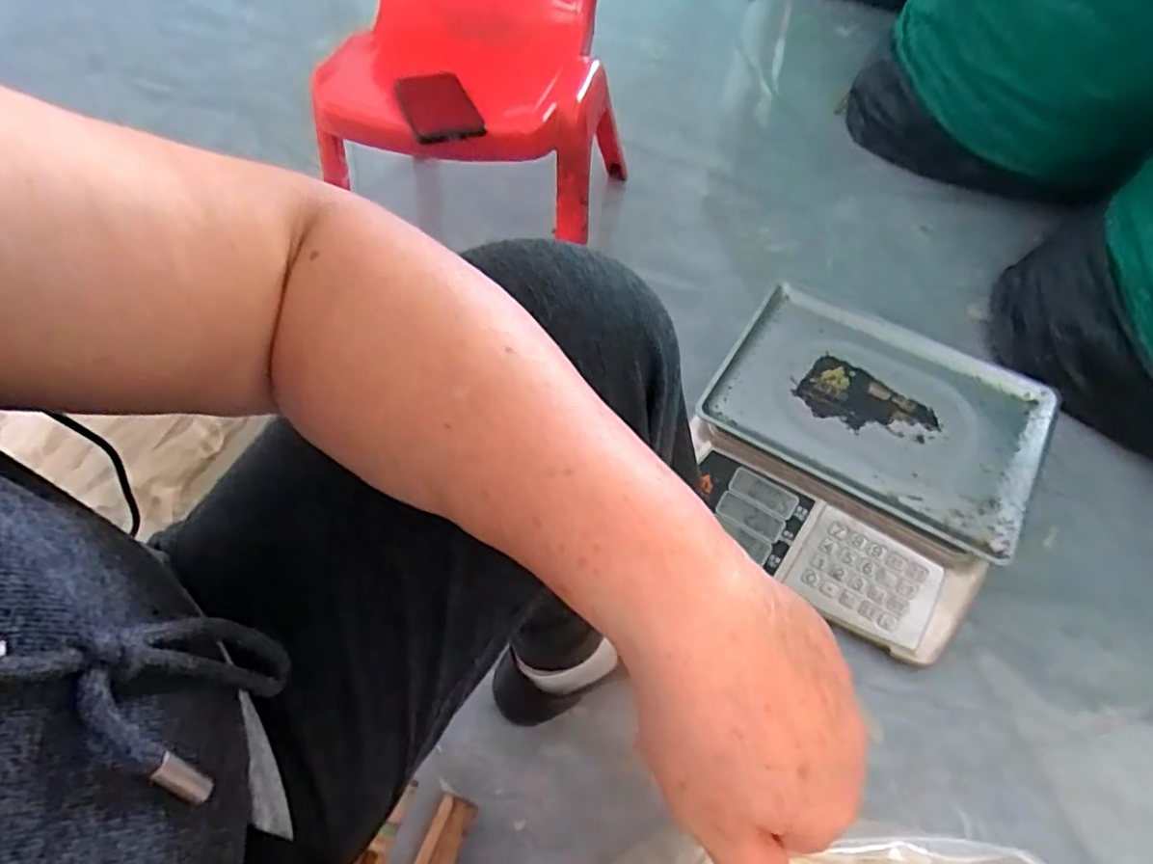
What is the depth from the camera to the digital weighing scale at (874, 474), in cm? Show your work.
Edge pixels: (695, 406), (1019, 541)
Physical size across the line of sight ≈ 40.2 cm
Apparent size = √((1019 − 695)² + (541 − 406)²) = 351 px
Focal length ≈ 620 px
Depth = focal length × physical size ÷ apparent size = 620 × 40.2 ÷ 351 = 71.0 cm
